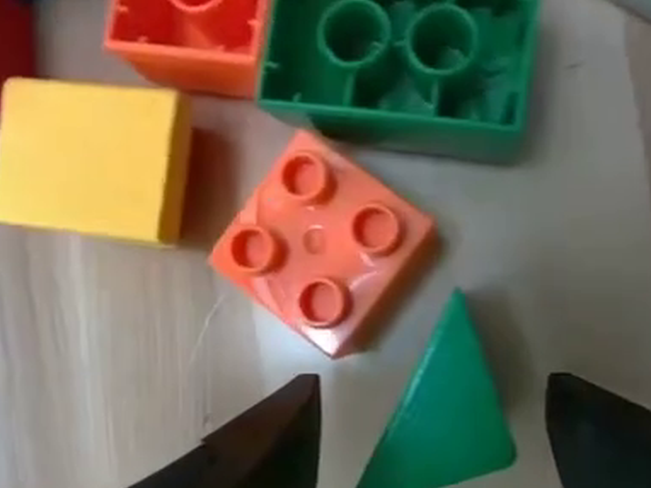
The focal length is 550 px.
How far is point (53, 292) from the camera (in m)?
0.130
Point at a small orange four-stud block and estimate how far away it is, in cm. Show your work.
Pixel: (321, 246)
Edges: (276, 313), (370, 178)
Apparent size = sqrt((370 - 276)^2 + (313 - 178)^2) = 165 px
Actual size: about 3.0 cm
Depth = focal length * actual size / apparent size = 550 * 3.0 / 165 = 10.0 cm
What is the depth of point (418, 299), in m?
0.118
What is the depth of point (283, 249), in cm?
10.2
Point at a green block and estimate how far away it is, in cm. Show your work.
Pixel: (447, 442)
Edges: (401, 400), (514, 455)
Apparent size = sqrt((514 - 401)^2 + (455 - 400)^2) = 126 px
Actual size: about 1.9 cm
Depth = focal length * actual size / apparent size = 550 * 1.9 / 126 = 8.3 cm
